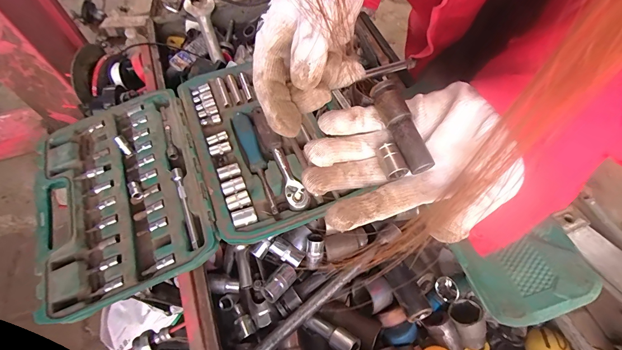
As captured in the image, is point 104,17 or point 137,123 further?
point 104,17

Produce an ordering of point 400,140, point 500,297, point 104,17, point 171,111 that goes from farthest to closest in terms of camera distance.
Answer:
point 104,17 > point 171,111 > point 500,297 > point 400,140

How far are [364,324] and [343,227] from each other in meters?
0.170

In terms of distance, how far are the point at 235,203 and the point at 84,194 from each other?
18.6cm

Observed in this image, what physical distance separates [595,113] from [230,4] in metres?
0.555

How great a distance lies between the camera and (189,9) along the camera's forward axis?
21.39 inches

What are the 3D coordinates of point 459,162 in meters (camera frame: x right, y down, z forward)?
(0.109, -0.009, 0.232)

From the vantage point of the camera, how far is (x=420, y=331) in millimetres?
340

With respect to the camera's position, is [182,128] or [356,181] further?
[182,128]

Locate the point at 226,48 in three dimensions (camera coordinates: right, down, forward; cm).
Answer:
(-15.0, -22.6, 56.3)

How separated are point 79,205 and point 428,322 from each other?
1.351 feet

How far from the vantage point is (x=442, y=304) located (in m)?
0.355

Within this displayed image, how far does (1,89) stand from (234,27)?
1.206 metres

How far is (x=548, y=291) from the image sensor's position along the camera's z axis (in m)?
0.289

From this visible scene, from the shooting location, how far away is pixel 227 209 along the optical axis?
0.341 m

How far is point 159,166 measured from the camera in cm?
37.2

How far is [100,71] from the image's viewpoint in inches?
19.31

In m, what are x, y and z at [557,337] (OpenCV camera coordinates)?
(0.251, 0.166, 0.321)

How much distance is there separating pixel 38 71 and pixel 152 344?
98.7 cm

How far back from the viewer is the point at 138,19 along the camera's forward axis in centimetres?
153.2

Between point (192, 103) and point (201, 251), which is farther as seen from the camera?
point (192, 103)

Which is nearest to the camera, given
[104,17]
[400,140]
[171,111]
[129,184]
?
[400,140]

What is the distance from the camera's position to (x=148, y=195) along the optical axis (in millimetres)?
360
